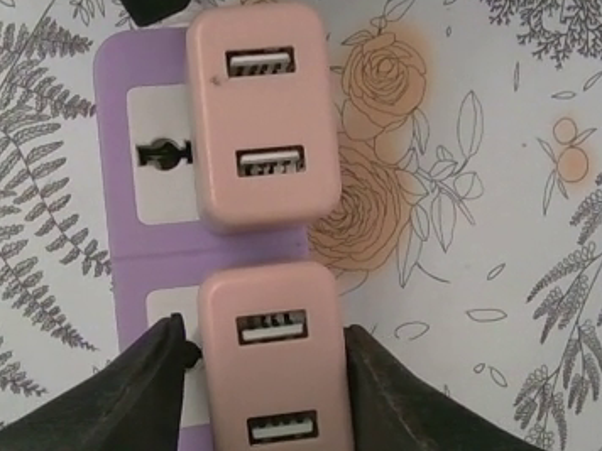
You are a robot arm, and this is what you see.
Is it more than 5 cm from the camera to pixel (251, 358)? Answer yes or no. Yes
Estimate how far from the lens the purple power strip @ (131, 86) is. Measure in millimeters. Approx. 159 mm
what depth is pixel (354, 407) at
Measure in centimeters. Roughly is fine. Approx. 12 cm
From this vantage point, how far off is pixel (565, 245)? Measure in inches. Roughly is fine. Approx. 8 in
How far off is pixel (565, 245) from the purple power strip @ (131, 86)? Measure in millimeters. Approx. 142 mm
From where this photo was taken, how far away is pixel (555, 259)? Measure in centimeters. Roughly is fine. Approx. 21 cm
